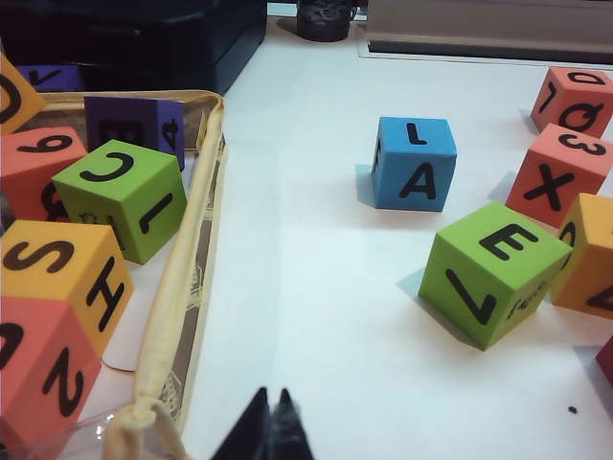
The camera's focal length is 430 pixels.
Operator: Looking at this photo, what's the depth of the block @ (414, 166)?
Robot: about 0.300 meters
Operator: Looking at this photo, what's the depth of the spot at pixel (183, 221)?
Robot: about 0.234 meters
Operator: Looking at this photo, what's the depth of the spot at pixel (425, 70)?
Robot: about 0.537 meters
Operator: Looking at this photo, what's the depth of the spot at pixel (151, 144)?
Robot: about 0.301 meters
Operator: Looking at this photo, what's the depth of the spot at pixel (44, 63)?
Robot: about 0.393 meters
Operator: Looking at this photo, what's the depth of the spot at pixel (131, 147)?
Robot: about 0.279 meters
